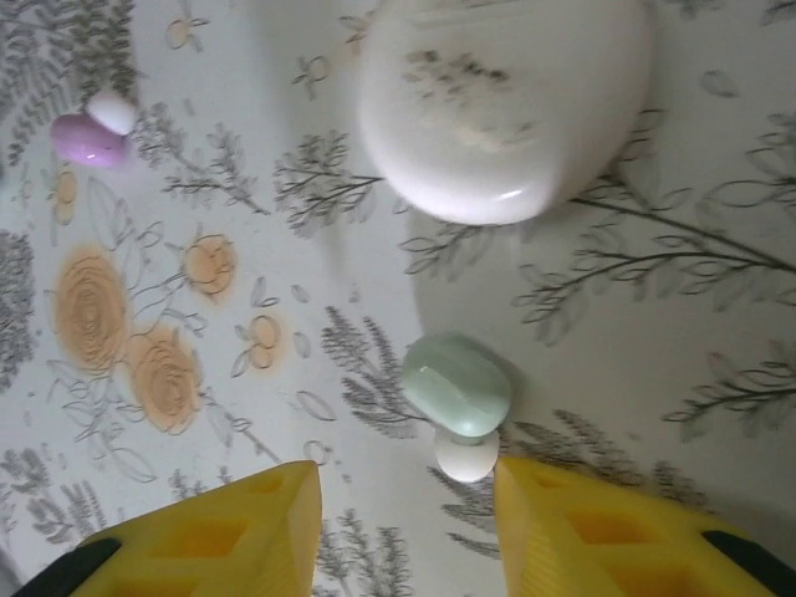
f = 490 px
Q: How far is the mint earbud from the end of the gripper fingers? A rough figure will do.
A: 2 centimeters.
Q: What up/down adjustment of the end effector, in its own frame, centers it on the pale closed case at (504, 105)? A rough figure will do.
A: 7 centimeters up.
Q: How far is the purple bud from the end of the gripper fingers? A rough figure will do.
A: 13 centimeters.
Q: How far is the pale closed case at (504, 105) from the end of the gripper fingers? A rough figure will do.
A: 7 centimeters.
